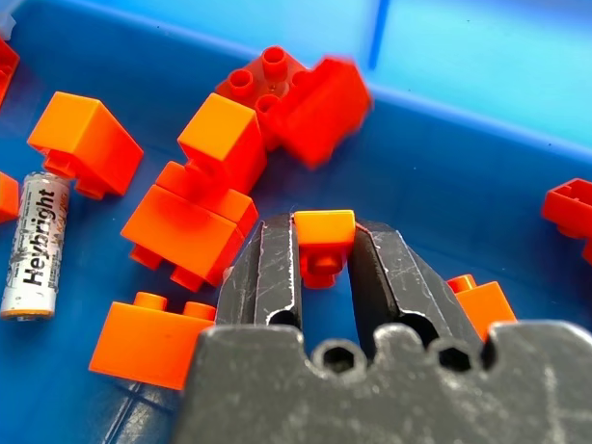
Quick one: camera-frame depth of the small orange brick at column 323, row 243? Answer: 0.095 m.
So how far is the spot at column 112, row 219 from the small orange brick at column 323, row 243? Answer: 0.078 m.
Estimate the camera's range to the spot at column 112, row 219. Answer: 0.130 m.
